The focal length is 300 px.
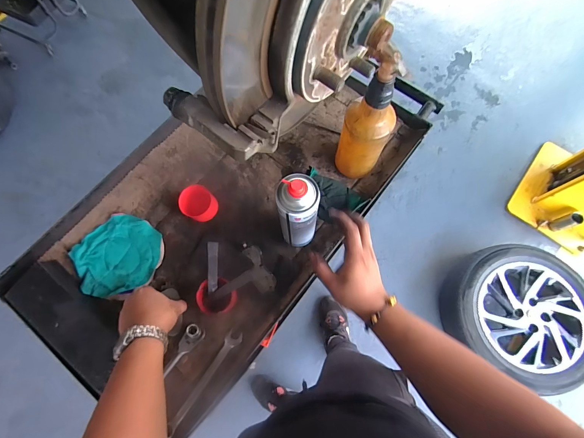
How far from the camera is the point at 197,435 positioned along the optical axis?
3.691 ft

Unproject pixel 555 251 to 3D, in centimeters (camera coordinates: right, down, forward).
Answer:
(125.6, 15.7, 145.8)

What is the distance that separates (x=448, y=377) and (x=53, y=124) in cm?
196.7

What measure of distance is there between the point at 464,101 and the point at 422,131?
1303mm

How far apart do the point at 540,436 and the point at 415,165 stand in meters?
1.439

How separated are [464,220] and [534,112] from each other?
2.628ft

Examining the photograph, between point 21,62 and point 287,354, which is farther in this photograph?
point 21,62

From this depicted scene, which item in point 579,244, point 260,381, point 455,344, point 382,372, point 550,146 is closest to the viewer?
point 455,344

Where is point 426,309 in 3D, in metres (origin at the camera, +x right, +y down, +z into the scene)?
(0.603, 0.409, 1.365)

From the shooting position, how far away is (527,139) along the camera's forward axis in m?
1.622

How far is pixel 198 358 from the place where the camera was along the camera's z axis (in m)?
0.556

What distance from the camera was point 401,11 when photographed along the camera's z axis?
184.8cm

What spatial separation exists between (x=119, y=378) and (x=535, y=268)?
1.489 meters

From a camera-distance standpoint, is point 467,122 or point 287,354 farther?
point 467,122

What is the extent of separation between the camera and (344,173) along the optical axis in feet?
2.132

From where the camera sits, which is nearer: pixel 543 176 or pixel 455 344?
pixel 455 344

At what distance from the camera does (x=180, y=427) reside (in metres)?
0.510

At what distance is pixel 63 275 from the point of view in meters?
0.576

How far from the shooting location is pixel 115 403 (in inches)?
13.49

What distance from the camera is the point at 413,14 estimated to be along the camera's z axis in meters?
1.825

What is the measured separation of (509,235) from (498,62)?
1.026 metres

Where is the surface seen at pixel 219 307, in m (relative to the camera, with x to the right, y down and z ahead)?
(-0.134, 0.163, 0.555)

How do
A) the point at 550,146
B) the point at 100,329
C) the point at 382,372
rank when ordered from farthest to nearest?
the point at 550,146
the point at 382,372
the point at 100,329
